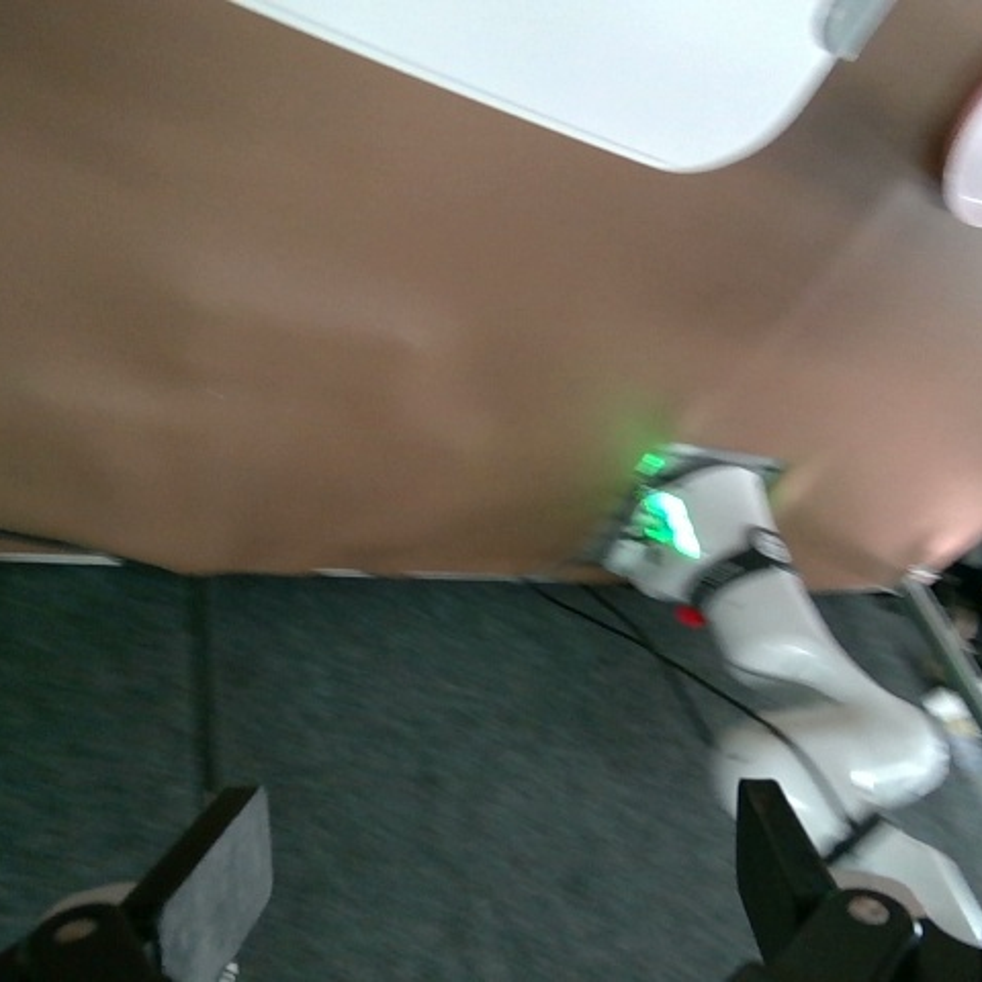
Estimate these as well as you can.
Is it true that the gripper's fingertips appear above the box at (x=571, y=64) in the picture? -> No
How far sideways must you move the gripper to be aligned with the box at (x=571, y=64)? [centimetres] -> Right: 1.7 centimetres
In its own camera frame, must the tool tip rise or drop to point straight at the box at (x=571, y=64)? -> Up
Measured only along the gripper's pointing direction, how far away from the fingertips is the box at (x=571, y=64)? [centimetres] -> About 22.1 centimetres
